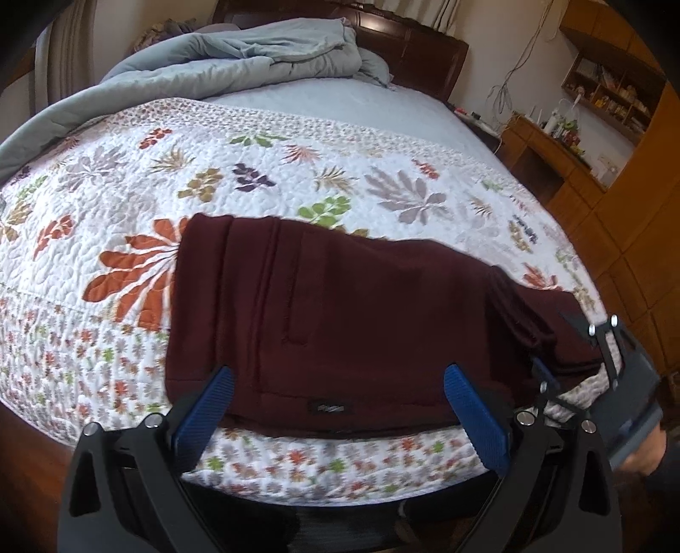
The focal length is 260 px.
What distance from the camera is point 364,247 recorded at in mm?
256

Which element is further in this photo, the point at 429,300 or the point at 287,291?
the point at 429,300

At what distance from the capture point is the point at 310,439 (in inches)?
7.15

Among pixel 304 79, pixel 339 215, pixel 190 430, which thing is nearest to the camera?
pixel 190 430

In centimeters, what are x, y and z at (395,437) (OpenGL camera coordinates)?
(4.9, -12.9, -19.7)

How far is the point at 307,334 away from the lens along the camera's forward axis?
20.6 centimetres

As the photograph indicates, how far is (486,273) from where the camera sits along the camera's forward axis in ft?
0.973

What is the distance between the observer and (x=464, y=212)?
42.6cm

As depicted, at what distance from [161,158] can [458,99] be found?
2.063 meters

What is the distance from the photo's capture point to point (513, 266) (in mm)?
377

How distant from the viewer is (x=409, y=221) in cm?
36.5

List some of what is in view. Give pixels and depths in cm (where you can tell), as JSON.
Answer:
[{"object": "flowered quilt", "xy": [127, 178], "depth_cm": 26.2}, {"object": "dark wooden headboard", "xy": [416, 47]}, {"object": "grey-blue duvet", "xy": [255, 55]}]

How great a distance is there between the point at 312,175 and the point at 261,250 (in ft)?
0.785

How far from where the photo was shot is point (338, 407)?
7.02 inches

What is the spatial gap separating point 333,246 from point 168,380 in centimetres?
18.0

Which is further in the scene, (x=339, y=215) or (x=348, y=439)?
(x=339, y=215)

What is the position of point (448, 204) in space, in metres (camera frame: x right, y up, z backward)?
(0.199, 0.156, -0.429)

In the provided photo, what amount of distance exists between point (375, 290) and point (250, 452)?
181 millimetres
